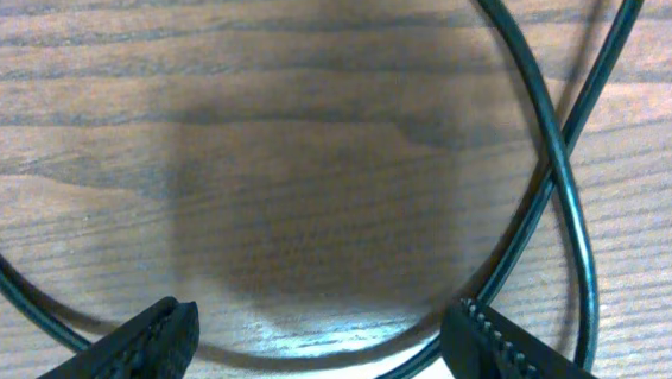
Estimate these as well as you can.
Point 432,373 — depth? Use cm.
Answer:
11.6 centimetres
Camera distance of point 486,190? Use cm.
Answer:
11.3 centimetres
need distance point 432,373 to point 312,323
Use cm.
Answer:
3.9 centimetres
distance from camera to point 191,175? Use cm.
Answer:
11.2 centimetres
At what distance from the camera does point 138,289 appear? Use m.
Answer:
0.113 metres
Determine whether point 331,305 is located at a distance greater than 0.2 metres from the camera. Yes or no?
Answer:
no
